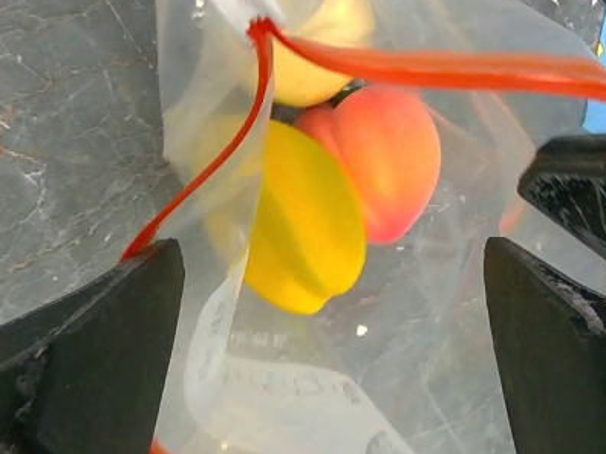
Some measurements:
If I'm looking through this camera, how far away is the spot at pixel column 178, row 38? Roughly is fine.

approx. 30 cm

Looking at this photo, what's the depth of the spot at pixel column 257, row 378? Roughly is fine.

approx. 33 cm

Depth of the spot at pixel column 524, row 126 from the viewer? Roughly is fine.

approx. 41 cm

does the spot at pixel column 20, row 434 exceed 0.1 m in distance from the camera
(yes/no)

no

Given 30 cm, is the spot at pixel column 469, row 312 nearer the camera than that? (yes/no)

no

